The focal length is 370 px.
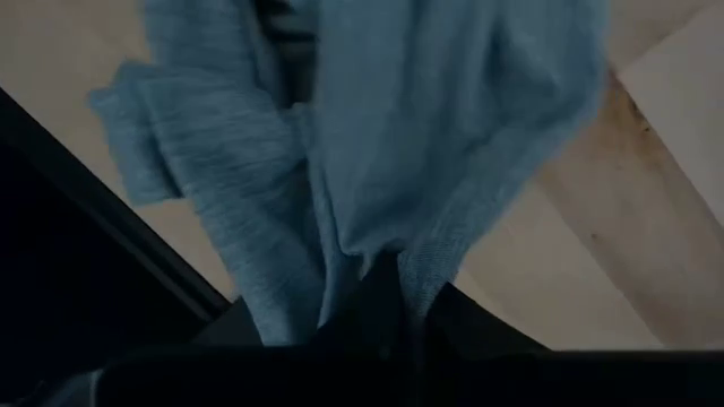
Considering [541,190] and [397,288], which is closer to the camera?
[397,288]

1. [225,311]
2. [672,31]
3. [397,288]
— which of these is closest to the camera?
[397,288]

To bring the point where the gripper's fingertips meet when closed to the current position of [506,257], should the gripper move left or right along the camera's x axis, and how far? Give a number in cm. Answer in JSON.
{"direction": "right", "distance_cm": 5.2}

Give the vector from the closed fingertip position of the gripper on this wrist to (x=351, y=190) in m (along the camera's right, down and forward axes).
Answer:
(-0.015, -0.024, 0.021)

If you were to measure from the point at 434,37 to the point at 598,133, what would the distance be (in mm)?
74

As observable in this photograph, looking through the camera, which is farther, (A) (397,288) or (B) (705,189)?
(B) (705,189)

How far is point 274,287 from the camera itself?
0.140 m

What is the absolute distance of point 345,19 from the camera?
129 millimetres

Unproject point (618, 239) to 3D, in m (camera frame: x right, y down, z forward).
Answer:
(0.107, 0.014, 0.153)

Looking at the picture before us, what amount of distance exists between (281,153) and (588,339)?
162 millimetres

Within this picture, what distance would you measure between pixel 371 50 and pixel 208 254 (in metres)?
0.122

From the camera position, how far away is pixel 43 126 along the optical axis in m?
0.166

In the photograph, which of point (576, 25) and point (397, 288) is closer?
point (397, 288)

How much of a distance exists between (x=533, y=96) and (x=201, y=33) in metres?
0.126

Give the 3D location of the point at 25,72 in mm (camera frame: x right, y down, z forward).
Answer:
(-148, -58, 159)

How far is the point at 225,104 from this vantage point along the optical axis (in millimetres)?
139

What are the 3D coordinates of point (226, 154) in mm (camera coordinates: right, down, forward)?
(-53, -20, 141)

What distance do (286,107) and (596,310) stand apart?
0.161 m

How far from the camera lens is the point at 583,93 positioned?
13.3 cm

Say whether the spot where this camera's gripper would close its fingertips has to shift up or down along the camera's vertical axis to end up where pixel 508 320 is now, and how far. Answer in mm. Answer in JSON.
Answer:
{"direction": "down", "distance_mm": 35}

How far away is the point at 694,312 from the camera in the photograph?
6.25 inches

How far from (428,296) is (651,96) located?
125 millimetres

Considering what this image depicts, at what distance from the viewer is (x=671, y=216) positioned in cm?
14.7

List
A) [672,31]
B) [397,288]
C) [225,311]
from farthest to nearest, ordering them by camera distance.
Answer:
[225,311], [672,31], [397,288]

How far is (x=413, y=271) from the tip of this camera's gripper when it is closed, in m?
0.019

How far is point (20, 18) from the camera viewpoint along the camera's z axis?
151 mm

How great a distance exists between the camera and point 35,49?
155 millimetres
